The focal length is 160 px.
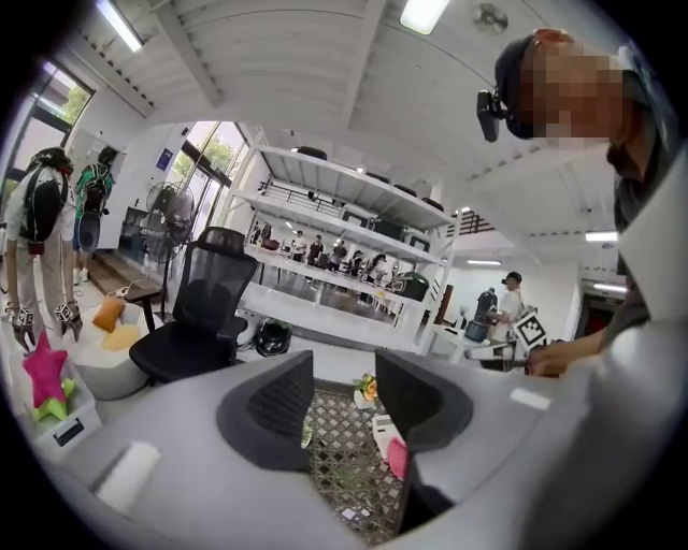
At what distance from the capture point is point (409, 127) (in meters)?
1.446

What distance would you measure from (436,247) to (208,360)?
2.173m

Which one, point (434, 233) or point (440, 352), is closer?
point (434, 233)

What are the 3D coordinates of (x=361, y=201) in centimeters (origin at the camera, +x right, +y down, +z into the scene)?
(15.2, -78.3, 166.3)

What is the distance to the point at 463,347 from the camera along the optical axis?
4.629ft

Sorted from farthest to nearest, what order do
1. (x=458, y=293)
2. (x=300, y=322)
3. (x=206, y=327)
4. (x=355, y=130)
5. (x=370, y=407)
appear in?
(x=458, y=293)
(x=355, y=130)
(x=300, y=322)
(x=206, y=327)
(x=370, y=407)

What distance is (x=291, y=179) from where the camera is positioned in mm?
1559

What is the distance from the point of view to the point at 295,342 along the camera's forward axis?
5.387 feet

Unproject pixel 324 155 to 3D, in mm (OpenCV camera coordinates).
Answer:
(-219, -1101, 1298)

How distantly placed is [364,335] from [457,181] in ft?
8.177

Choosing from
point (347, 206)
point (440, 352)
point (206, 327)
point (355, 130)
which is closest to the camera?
point (206, 327)

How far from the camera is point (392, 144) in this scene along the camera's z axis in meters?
1.727

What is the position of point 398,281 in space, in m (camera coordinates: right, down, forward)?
(0.475, 0.080, 1.480)

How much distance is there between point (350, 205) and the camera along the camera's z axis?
1404mm

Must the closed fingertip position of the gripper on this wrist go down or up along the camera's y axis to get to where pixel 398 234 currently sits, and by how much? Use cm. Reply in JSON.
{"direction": "up", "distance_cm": 41.8}

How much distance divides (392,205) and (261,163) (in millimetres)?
7714

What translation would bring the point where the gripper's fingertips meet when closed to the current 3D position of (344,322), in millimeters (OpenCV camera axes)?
(-39, 423, 1409)

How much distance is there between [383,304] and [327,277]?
374.9cm

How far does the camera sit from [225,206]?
1.014 m

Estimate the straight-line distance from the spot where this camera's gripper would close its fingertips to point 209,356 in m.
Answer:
1.008

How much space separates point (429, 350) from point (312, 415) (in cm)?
213.1

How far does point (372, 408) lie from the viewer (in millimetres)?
513

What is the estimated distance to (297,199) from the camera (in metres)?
6.732

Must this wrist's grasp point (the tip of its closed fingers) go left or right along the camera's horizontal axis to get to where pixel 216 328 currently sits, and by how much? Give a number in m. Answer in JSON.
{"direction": "left", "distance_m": 0.850}

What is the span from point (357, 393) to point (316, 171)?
5.124ft

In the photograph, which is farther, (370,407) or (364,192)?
(364,192)

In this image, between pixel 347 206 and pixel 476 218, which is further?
pixel 476 218
